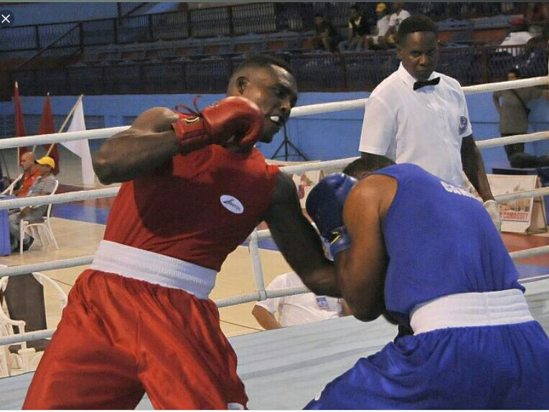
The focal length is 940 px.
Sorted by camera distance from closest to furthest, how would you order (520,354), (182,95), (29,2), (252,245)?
(520,354) → (252,245) → (182,95) → (29,2)

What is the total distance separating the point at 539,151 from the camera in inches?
413

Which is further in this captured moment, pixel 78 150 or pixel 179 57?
pixel 179 57

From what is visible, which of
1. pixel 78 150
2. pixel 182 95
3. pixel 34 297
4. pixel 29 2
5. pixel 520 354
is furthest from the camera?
pixel 29 2

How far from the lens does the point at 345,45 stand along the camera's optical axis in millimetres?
15060

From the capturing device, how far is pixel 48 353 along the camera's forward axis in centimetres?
214

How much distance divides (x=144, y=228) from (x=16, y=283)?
3.75 meters

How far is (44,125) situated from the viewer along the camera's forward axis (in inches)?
521

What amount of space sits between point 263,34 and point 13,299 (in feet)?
43.0

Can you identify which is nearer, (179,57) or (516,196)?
(516,196)

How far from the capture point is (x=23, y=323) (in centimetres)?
495

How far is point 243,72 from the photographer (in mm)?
2256

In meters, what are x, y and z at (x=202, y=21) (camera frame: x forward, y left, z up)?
(20.11, 1.56, 3.97)

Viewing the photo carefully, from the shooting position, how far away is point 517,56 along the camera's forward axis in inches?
431

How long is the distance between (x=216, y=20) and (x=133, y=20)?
156 inches

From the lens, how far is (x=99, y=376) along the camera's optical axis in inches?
82.5

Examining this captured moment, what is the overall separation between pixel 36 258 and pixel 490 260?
8305mm

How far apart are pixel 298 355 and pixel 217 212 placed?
144cm

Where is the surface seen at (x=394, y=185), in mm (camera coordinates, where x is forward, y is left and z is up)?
(2064, -264, 45)

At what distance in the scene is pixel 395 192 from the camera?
205 centimetres

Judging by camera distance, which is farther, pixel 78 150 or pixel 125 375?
pixel 78 150

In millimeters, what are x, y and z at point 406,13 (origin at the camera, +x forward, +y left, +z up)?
(14176, -2001, 2909)

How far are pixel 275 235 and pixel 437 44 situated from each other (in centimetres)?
160
